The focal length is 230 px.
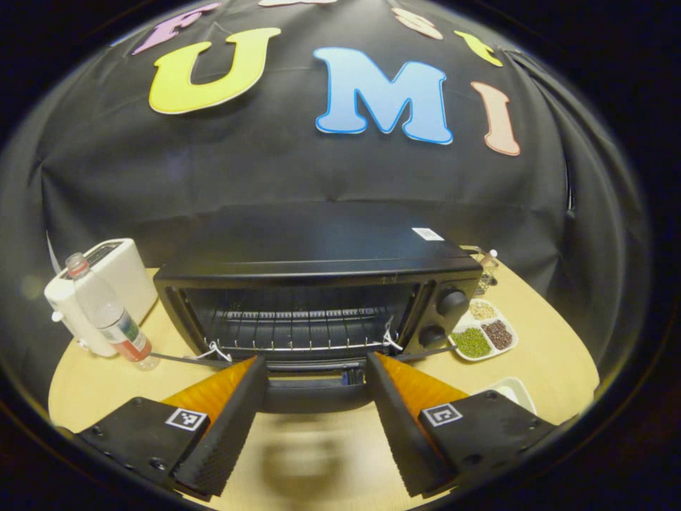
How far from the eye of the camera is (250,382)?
0.102 m

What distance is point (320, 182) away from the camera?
47.7 cm

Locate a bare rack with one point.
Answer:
[295, 330]

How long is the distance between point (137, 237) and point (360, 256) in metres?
0.607

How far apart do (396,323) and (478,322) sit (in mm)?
211

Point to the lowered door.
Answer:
(309,365)

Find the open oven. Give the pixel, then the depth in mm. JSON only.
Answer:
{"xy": [316, 284], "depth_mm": 184}

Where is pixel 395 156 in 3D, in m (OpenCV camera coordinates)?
(0.136, -0.262, 0.478)

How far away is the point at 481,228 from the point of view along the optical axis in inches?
24.11

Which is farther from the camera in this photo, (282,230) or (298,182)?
(298,182)

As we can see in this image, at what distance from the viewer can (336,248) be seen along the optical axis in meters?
0.230

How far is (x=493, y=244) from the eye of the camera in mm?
653

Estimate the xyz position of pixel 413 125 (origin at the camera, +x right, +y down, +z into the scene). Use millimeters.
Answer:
(189, -354, 449)

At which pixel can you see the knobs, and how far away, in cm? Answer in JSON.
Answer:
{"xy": [451, 301], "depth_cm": 21.5}

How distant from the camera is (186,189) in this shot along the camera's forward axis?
0.413 meters

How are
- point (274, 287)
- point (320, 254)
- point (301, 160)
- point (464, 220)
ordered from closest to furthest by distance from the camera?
point (274, 287), point (320, 254), point (301, 160), point (464, 220)

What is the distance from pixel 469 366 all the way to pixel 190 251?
428mm

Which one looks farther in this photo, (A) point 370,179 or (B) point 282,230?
(A) point 370,179

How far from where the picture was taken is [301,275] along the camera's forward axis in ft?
0.595

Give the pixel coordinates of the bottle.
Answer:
(107,316)

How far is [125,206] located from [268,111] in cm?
45.6

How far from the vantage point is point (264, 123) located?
1.277ft
